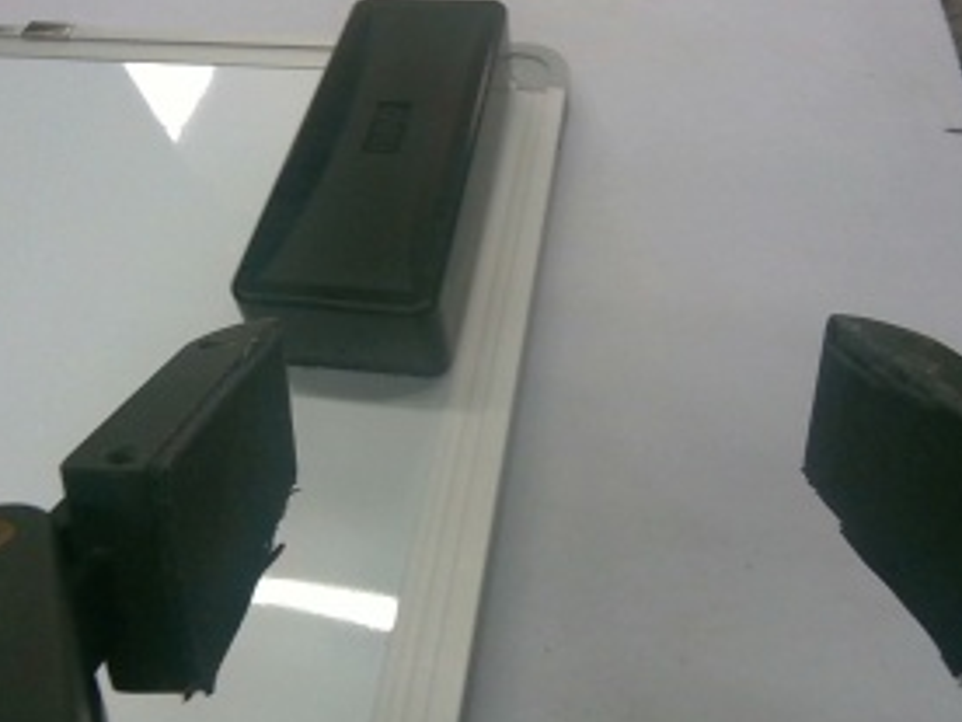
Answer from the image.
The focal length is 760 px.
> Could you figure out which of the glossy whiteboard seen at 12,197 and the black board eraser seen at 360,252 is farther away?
The glossy whiteboard
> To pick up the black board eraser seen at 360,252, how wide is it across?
About 5.3 cm
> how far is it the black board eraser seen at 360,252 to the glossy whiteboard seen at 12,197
About 14.5 cm
